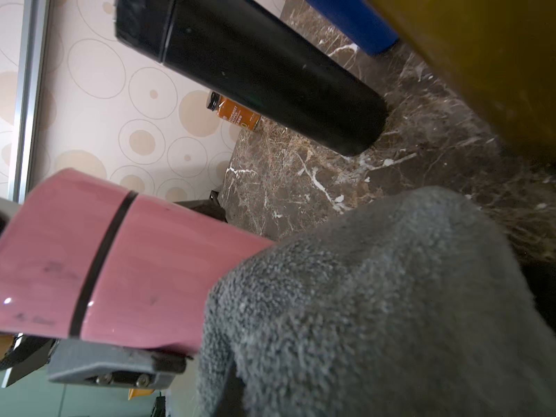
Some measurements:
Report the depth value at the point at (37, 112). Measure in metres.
approx. 0.442 m
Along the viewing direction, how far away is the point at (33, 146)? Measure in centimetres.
approx. 45.4 cm
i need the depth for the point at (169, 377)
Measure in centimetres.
approx. 11.0 cm
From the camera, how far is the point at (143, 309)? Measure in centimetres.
approx. 8.8 cm
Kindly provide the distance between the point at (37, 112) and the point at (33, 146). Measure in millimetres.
approx. 68 mm
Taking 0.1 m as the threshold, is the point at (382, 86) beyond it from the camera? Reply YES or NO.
YES
